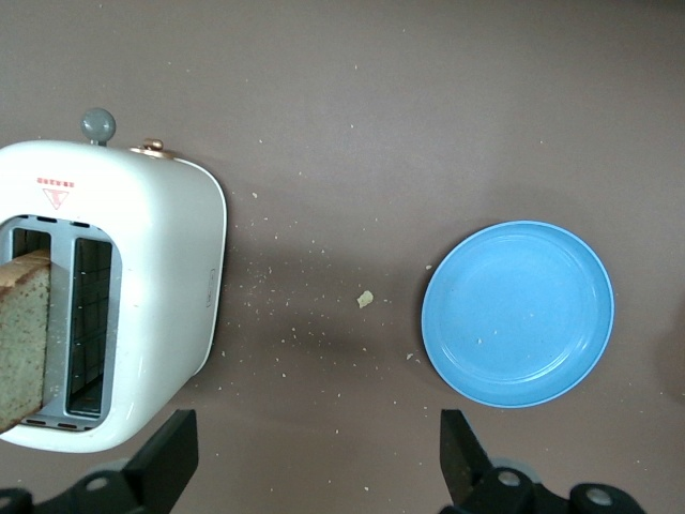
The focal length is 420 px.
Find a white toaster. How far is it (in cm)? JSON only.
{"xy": [161, 246], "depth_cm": 28.4}
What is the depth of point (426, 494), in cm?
48.2
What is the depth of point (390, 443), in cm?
47.2
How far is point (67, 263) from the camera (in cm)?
28.0
